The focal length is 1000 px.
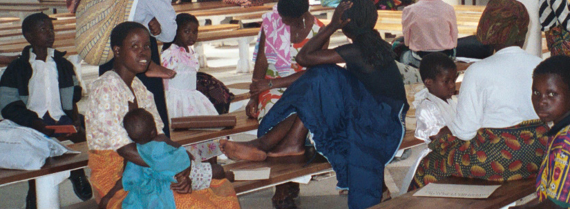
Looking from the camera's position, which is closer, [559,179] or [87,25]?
[559,179]

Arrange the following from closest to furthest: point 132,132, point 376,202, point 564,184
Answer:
point 564,184 → point 132,132 → point 376,202

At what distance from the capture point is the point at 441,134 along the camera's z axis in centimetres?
408

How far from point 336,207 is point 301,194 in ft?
1.22

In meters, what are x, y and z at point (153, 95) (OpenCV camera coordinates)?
(-0.58, -0.04, 4.35)

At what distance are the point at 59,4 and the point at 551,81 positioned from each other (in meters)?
12.5

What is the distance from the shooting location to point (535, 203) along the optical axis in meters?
3.07

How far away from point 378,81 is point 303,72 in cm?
46

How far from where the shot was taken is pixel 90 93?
3.94 m

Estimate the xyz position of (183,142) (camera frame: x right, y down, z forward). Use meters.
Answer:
(-0.49, 0.18, 4.80)

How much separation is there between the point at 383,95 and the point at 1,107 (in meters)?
1.88

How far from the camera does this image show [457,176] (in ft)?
13.0

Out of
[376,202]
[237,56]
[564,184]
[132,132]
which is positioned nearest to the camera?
[564,184]

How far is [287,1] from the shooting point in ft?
17.0

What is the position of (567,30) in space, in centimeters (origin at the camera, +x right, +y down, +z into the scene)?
(206, -54, 733)

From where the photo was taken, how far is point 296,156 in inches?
181

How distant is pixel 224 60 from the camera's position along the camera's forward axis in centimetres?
1189

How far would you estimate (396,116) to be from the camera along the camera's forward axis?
4.51 meters

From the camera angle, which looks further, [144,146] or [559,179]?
[144,146]

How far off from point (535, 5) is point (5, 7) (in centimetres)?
864

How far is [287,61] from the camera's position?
5.70 meters

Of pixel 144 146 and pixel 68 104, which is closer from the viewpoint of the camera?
pixel 144 146

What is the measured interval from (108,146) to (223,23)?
8896mm
